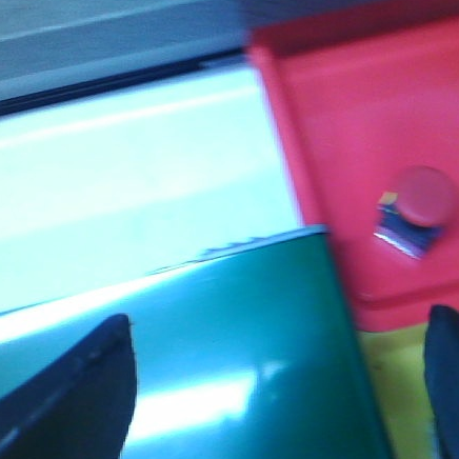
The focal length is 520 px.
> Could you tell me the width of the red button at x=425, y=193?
approx. 3.4 cm
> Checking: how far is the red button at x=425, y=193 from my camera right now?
approx. 30.9 cm
